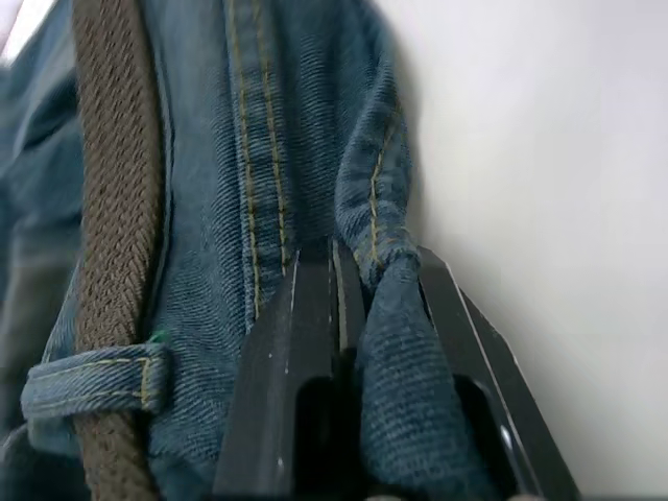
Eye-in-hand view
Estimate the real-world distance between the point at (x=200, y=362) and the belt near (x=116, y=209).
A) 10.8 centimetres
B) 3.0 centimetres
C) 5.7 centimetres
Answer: C)
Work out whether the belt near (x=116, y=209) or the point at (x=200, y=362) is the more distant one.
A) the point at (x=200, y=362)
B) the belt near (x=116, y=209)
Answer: B)
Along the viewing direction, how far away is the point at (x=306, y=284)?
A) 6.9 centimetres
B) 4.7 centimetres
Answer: A)
